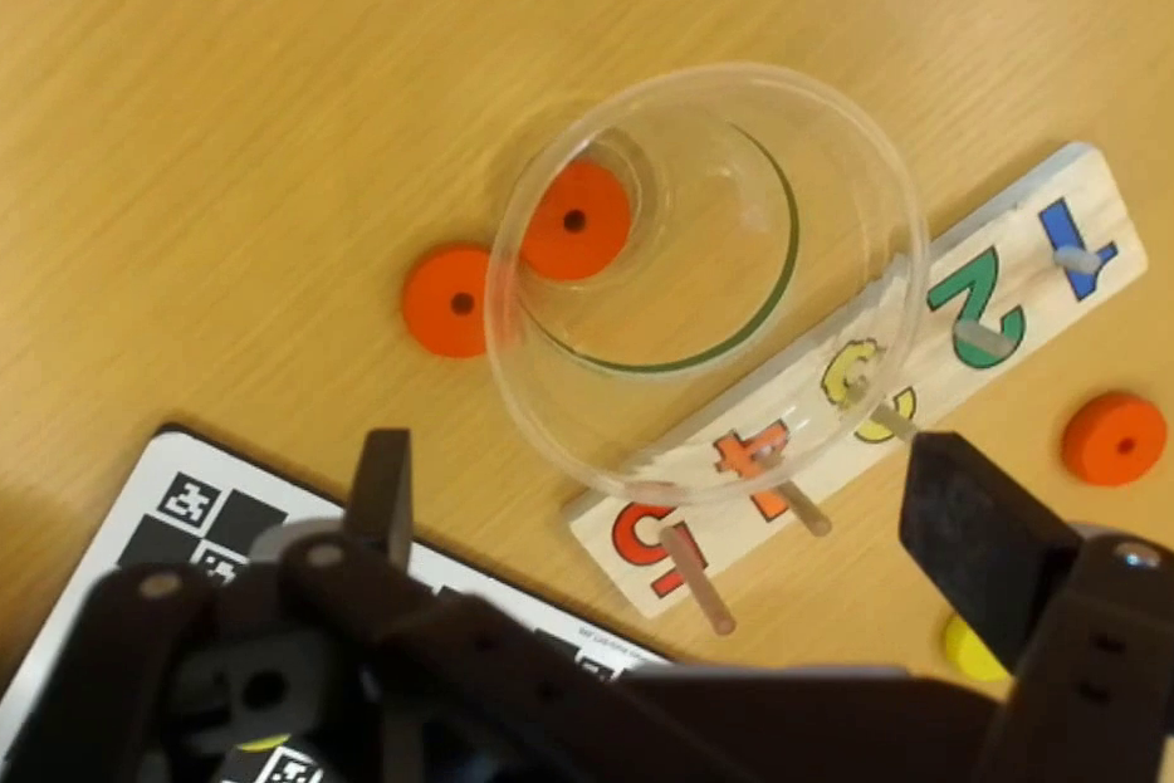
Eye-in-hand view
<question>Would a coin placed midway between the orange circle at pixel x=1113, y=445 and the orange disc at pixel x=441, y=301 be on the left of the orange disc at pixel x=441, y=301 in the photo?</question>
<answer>No.</answer>
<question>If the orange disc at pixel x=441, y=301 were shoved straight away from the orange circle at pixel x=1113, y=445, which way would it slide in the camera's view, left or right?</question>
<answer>Left.</answer>
